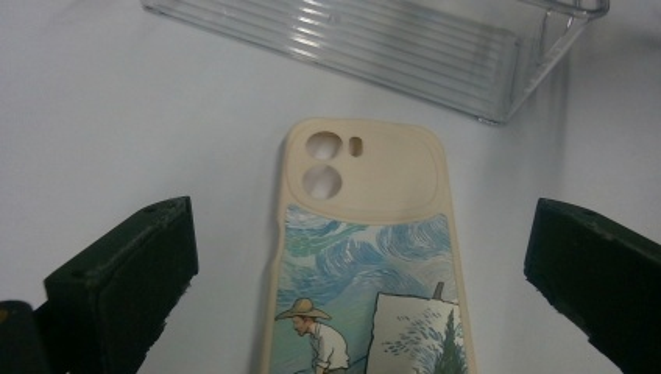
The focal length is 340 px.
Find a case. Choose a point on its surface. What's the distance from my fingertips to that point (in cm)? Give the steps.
Where the fingertips would meet: at (359, 209), depth ≈ 11.4 cm
Case: at (367, 257), depth ≈ 14.3 cm
Ahead = object depth − fingertip depth = 14.3 − 11.4 = 2.9 cm
Right of the fingertips ≈ 0.6 cm
Down from the fingertips ≈ 2.2 cm
Distance = √(ahead² + right² + down²) = √(2.9² + 0.6² + 2.2²) = 3.7 cm
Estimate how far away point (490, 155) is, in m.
0.190
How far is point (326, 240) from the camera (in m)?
0.145
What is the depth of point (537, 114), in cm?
20.7
